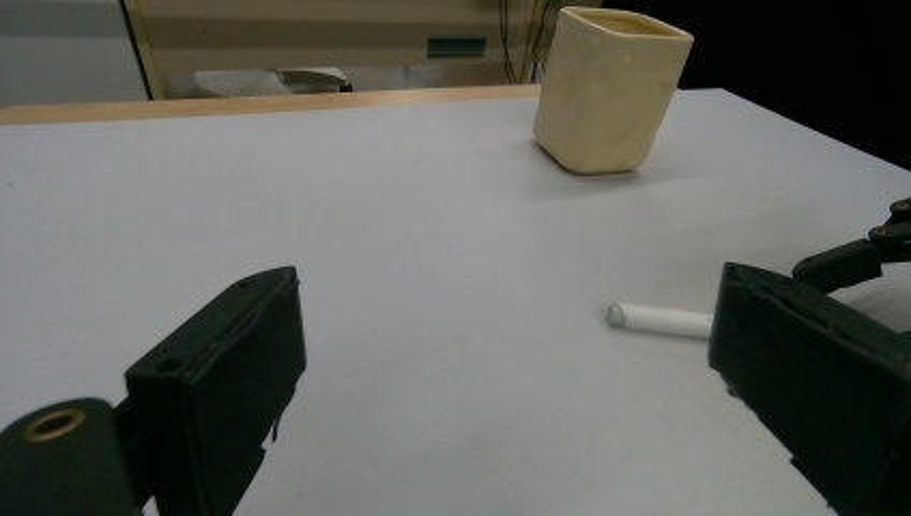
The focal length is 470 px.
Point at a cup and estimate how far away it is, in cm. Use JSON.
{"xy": [617, 50], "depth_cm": 30.9}
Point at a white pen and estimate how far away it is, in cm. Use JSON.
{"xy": [669, 321], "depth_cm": 24.2}
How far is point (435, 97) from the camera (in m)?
0.535
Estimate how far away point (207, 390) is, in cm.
6.2
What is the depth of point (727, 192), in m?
0.388
